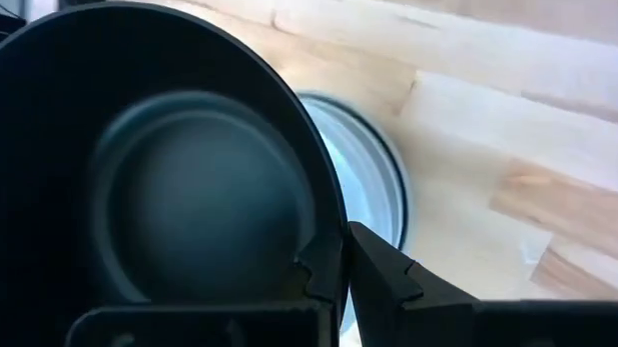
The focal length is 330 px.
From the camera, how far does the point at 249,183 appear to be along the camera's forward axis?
0.494ft

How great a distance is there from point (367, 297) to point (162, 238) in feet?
0.401

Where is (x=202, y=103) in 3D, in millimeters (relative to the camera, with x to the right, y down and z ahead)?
(-49, -32, 150)

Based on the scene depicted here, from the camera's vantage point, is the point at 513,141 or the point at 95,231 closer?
the point at 95,231

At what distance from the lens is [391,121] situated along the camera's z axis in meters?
0.276

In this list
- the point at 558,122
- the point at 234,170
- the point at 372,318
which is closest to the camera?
the point at 372,318

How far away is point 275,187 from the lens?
0.484 feet

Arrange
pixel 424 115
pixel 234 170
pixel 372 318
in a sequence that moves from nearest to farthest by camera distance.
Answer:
pixel 372 318, pixel 234 170, pixel 424 115

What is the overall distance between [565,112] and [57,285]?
1.039ft

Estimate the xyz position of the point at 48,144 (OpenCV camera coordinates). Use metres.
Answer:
(-0.120, -0.013, 0.150)

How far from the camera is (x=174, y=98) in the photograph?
0.496 feet

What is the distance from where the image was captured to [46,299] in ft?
0.493

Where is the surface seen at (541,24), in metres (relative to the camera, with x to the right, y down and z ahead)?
(0.160, -0.103, 0.219)

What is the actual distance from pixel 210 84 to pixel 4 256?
120 mm

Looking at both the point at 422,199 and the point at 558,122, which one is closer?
the point at 558,122

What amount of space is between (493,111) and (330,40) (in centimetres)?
15.1

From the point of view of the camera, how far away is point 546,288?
9.17 inches

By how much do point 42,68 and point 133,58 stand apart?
35 millimetres

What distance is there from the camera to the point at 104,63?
13.4 centimetres

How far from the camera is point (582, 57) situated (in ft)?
0.690

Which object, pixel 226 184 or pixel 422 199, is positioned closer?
pixel 226 184

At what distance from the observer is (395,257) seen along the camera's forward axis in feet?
0.249

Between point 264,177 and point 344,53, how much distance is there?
7.33 inches
